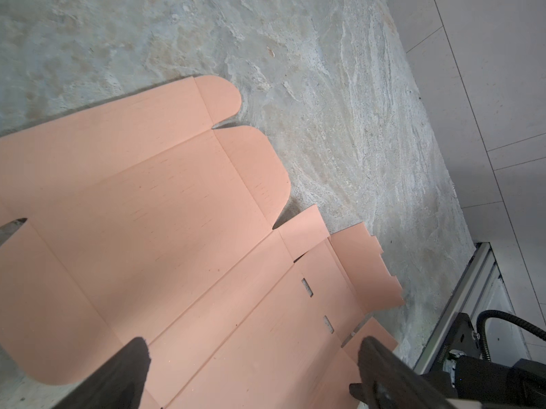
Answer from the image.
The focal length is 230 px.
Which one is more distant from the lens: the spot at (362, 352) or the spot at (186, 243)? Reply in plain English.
the spot at (186, 243)
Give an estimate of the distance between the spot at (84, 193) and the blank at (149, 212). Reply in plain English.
About 4.0 centimetres.
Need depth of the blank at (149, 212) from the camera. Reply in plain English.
Estimated at 16.1 centimetres.
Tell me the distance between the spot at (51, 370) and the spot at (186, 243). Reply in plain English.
10.1 centimetres or so.
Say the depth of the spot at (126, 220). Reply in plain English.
15.1 centimetres or so.
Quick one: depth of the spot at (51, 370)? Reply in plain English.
11.4 centimetres.
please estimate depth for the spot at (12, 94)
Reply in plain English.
Roughly 12.9 centimetres from the viewpoint.
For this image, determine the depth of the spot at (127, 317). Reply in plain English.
The camera is 14.0 centimetres from the spot at (127, 317).
